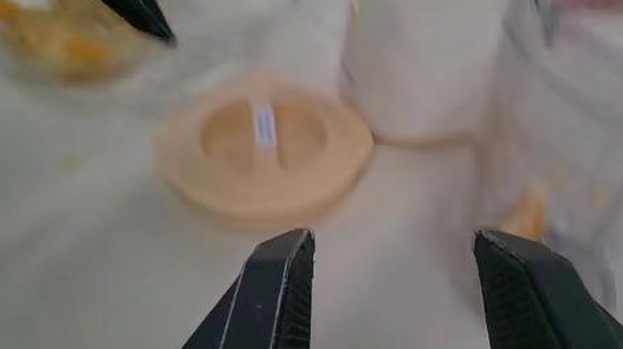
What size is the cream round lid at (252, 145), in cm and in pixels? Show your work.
Real size ~ 12.4 cm
Opposite edges: (181, 110), (345, 192)
Size in pixels = sqrt((345 - 181)**2 + (192 - 110)**2) = 183 px
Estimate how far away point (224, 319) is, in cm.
6.7
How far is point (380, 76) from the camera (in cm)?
33.5
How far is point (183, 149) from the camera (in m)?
0.33
